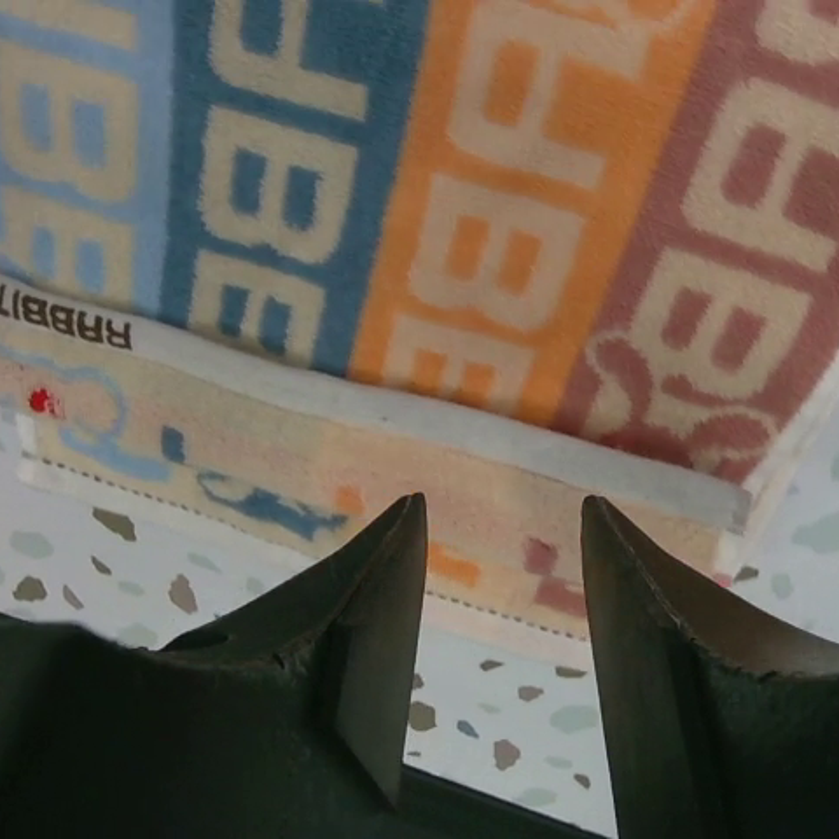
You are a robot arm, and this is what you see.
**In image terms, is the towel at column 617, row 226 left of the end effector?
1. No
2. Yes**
1

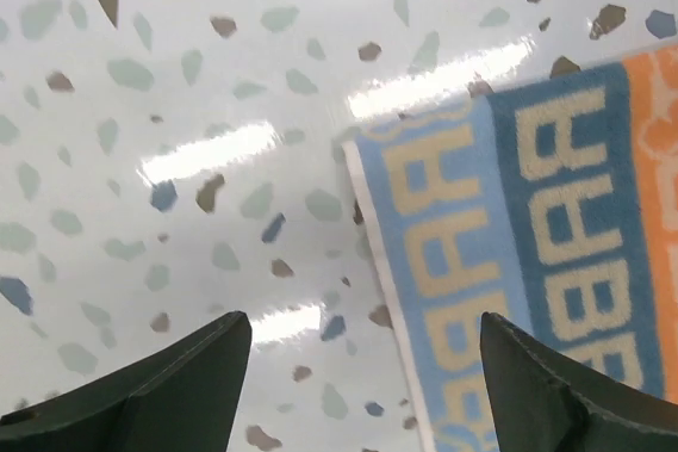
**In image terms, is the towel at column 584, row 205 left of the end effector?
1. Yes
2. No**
2

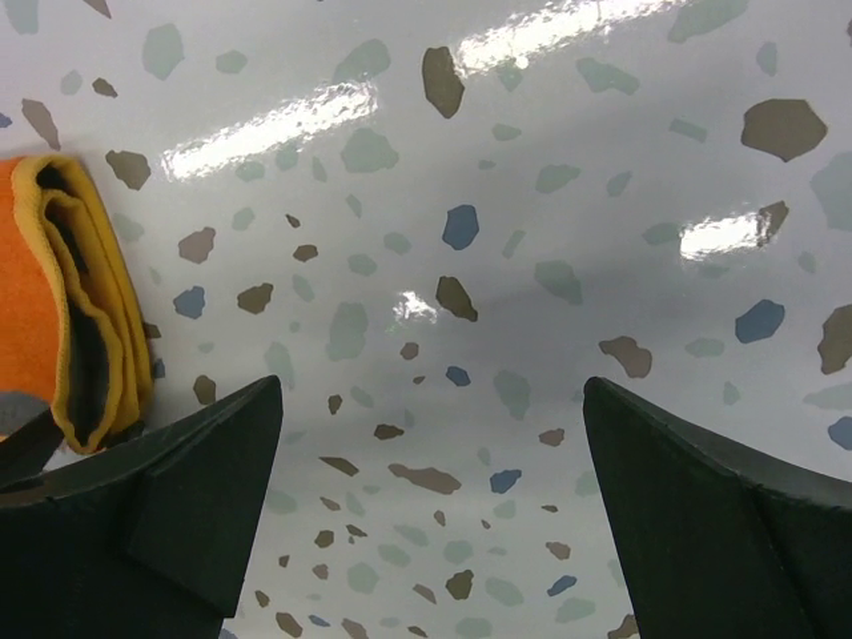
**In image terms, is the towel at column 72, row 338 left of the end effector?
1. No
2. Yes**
2

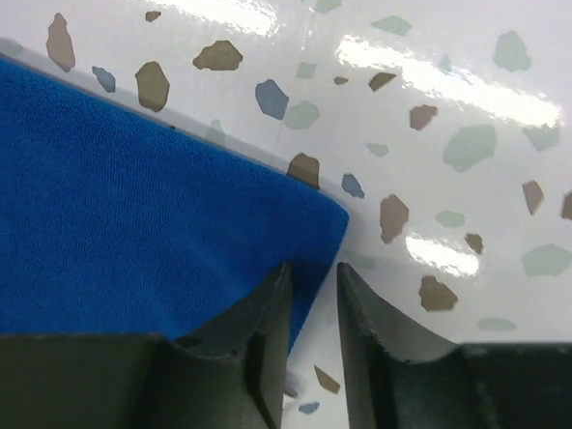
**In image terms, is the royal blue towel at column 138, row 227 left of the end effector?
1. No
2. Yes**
2

